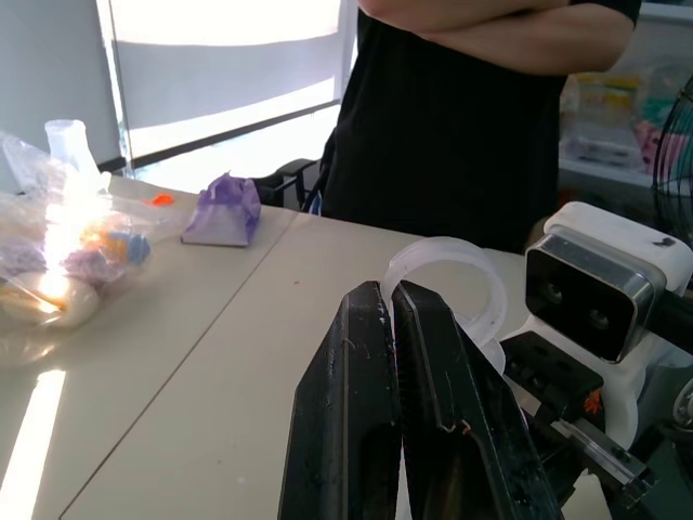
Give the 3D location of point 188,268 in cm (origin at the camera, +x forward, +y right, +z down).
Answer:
(54.8, -19.7, 0.9)

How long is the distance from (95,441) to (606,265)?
36.6cm

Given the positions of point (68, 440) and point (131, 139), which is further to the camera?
point (131, 139)

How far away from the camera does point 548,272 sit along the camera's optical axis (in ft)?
0.529

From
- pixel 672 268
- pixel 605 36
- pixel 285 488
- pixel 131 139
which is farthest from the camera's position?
pixel 131 139

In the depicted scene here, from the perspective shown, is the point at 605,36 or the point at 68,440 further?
the point at 605,36

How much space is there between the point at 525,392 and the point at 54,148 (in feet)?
2.117

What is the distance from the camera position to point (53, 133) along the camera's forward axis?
22.22 inches

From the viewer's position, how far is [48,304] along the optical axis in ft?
1.311

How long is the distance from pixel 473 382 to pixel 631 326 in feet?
0.349

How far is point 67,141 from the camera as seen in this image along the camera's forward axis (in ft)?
1.880

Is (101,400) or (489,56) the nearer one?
(101,400)

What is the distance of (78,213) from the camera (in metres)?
0.467

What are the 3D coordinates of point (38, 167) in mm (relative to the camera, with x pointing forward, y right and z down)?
(552, -395, -122)

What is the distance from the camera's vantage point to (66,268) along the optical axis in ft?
1.386

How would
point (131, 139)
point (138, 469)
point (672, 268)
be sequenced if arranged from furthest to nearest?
point (131, 139), point (138, 469), point (672, 268)

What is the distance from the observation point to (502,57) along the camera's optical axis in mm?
595

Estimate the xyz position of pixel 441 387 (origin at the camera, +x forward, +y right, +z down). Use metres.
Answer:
(0.063, 0.015, 0.019)

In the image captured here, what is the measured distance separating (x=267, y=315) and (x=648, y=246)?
39.7 cm

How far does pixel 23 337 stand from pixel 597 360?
1.498ft

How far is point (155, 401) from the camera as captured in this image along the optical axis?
36.9cm

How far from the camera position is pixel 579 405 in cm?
15.6

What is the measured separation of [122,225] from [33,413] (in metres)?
0.222
